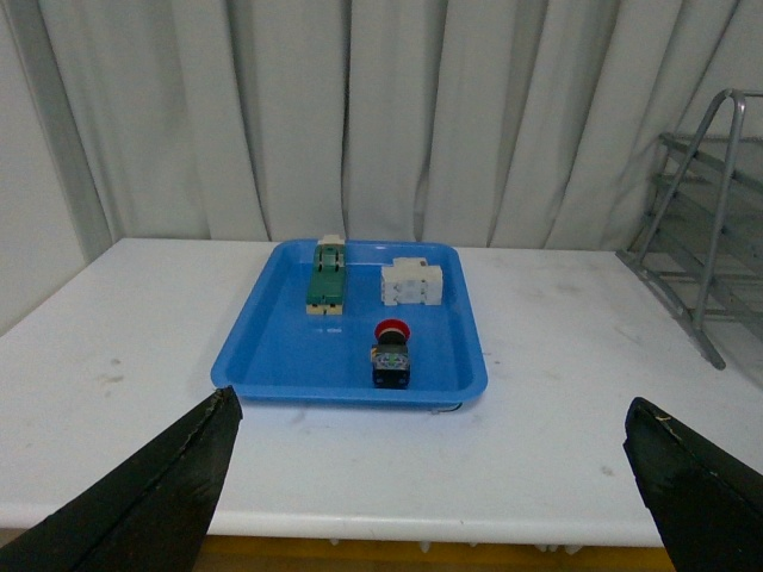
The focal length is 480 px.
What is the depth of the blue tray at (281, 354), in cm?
52.9
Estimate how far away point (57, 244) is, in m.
0.641
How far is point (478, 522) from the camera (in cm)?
35.7
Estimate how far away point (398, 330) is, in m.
0.503
